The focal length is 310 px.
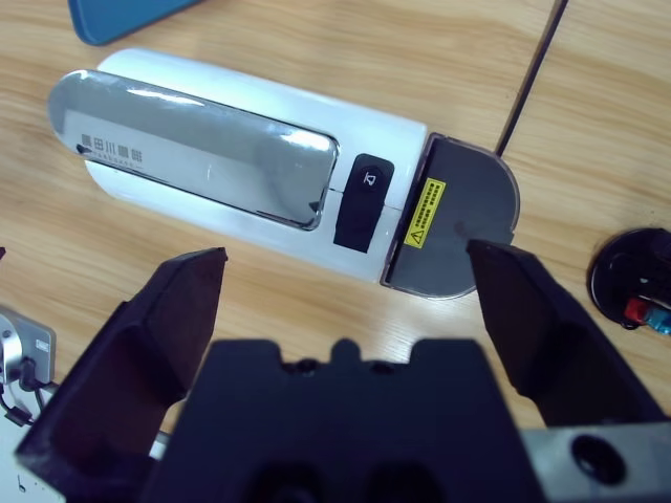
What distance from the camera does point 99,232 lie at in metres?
0.440

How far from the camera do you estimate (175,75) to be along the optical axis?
0.562ft

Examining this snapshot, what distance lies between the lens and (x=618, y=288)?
34.0 centimetres

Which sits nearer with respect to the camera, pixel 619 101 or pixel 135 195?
pixel 135 195

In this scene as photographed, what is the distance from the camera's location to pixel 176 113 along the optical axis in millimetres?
164

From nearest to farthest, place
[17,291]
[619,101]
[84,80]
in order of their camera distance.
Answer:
[84,80] < [619,101] < [17,291]

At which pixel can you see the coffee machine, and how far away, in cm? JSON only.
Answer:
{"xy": [242, 184], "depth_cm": 16.7}

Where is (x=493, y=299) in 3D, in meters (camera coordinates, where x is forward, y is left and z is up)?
(0.102, -0.049, -0.011)

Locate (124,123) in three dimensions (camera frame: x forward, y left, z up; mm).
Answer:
(167, 119, 77)

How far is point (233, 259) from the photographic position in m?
0.416

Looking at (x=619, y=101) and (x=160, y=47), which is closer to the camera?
(x=619, y=101)

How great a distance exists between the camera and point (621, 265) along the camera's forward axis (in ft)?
1.102

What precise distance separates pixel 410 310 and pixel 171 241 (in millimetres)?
333

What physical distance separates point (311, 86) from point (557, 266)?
0.352 metres

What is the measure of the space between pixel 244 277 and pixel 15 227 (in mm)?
382

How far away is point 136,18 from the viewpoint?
374 mm

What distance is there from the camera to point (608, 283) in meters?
0.342

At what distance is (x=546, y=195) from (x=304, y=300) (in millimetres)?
311
